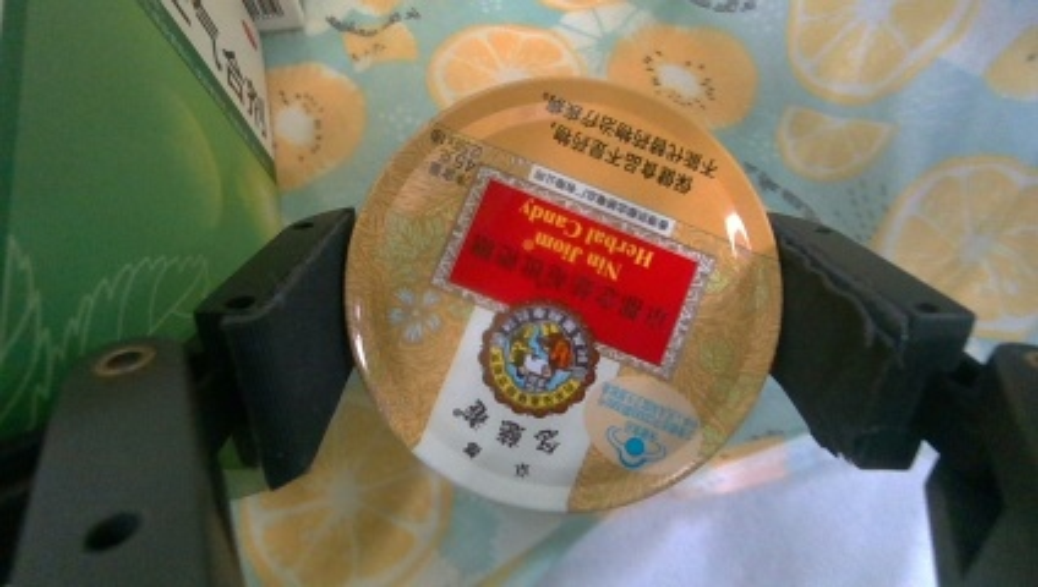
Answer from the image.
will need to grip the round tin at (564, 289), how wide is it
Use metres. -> 0.064
